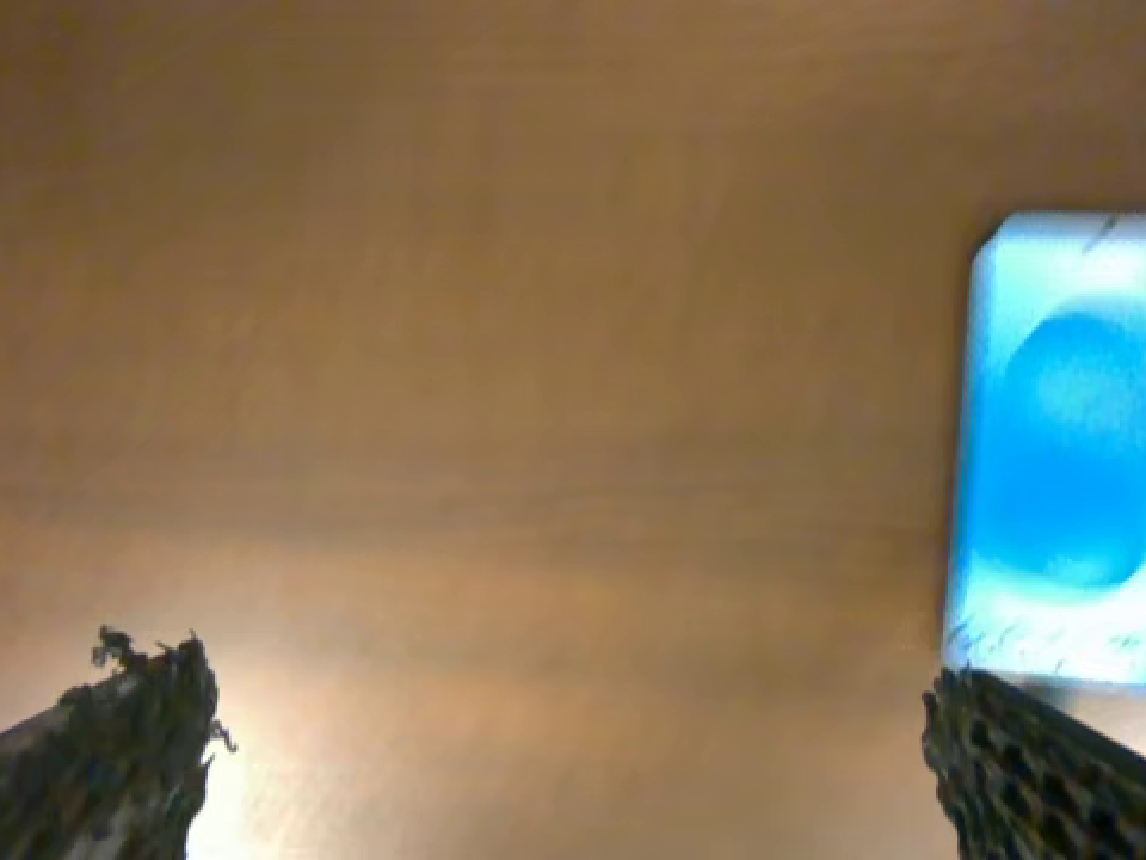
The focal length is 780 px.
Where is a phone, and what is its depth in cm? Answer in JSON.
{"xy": [1097, 285], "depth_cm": 27.2}
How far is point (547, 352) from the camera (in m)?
0.309
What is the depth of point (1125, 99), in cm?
27.3
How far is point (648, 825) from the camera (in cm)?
31.1
